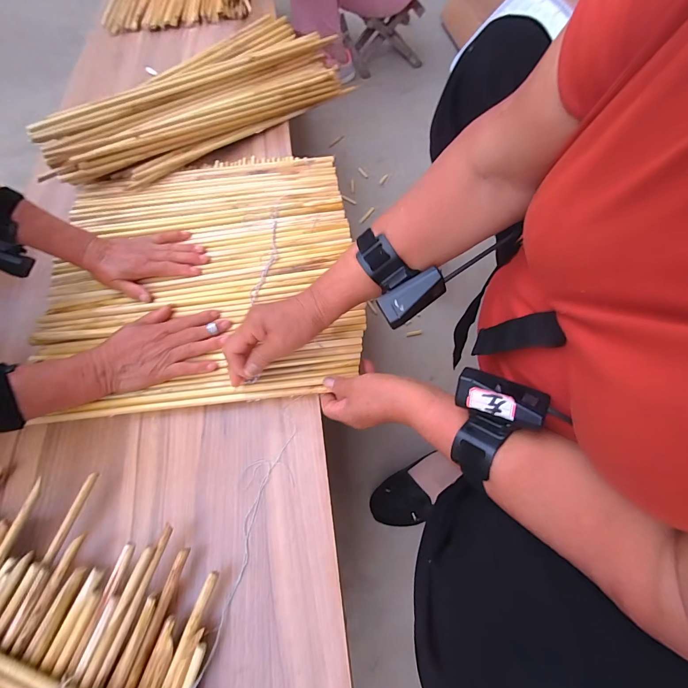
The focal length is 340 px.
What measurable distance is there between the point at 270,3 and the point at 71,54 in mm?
1058

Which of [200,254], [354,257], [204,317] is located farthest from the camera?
[200,254]

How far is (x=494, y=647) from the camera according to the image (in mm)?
250

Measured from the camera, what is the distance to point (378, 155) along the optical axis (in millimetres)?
1038

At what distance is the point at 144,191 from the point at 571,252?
63.8 cm

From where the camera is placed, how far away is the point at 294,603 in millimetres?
335

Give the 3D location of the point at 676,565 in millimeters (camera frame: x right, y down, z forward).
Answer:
(195, 130, 197)

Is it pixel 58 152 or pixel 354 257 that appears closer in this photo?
pixel 354 257

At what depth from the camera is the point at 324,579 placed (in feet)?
1.135

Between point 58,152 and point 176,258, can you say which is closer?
point 176,258

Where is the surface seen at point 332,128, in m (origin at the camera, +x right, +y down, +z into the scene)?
(-0.036, -0.688, 1.075)

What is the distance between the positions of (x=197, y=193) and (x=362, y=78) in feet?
3.308

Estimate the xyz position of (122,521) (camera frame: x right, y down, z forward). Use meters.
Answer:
(-0.250, 0.201, 0.379)

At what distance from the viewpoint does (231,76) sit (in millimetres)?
636

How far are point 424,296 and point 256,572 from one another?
1.092 ft

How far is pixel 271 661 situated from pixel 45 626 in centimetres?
21.2

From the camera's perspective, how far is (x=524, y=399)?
271mm

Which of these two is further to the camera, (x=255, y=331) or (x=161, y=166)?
(x=161, y=166)

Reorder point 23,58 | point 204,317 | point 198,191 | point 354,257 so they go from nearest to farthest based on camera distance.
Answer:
point 354,257, point 204,317, point 198,191, point 23,58

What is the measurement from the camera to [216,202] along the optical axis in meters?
0.561

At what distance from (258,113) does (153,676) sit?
0.821 meters

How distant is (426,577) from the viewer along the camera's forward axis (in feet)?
0.953

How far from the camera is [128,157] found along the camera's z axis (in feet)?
1.891
